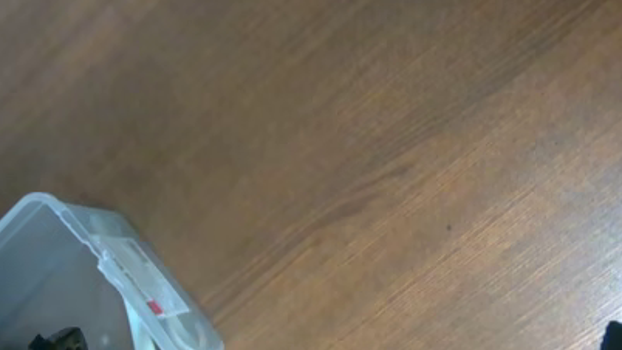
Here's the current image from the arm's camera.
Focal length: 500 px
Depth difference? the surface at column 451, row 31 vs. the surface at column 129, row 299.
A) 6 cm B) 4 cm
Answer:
A
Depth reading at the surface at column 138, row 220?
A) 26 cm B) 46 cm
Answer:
B
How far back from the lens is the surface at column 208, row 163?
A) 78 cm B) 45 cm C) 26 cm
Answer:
B
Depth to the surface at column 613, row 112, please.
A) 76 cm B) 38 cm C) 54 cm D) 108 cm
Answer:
B
